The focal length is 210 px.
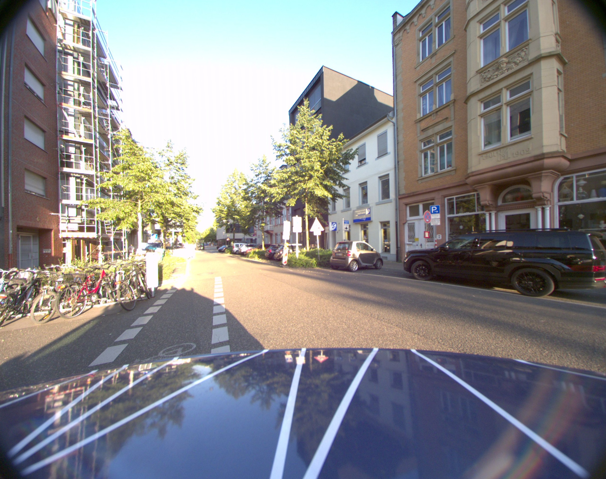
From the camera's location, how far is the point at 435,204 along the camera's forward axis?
12.4m

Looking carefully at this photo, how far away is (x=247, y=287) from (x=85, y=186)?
15631mm

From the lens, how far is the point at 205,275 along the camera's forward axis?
11.1 meters

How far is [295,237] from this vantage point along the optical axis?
29.1 m

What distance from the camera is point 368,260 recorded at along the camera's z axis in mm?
11045

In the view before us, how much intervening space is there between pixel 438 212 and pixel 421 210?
3091 millimetres

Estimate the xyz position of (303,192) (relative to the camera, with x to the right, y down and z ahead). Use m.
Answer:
(-0.08, -3.59, 15.41)

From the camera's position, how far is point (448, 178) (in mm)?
11678

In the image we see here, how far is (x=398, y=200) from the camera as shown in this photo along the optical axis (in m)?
14.4

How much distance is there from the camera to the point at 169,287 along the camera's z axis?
8296 mm

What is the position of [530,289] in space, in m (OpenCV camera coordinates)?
(5.68, 1.19, 5.34)

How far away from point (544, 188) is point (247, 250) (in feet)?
81.2

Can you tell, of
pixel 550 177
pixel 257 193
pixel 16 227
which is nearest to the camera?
pixel 550 177

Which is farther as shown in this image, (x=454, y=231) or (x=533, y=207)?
(x=454, y=231)

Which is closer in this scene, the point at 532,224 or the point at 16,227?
the point at 532,224

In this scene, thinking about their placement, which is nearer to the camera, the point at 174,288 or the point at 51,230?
the point at 174,288

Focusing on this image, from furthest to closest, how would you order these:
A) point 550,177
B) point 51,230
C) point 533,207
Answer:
point 51,230 > point 533,207 > point 550,177

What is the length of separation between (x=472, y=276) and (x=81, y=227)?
2458 cm

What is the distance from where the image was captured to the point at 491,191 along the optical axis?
941cm

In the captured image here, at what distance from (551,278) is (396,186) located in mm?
10625

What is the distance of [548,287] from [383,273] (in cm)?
602

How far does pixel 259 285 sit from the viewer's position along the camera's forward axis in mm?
7915

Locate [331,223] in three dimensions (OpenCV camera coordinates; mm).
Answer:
(2596, -1688, 19909)
